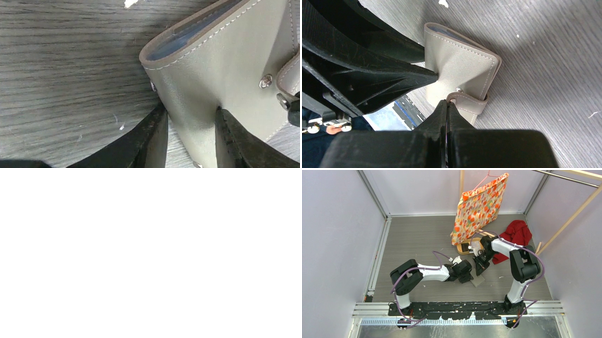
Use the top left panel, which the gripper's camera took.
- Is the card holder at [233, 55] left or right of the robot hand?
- Right.
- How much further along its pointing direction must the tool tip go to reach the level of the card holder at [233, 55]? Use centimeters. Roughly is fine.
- 1 centimetre.
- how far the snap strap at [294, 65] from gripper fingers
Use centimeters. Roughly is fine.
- 6 centimetres.
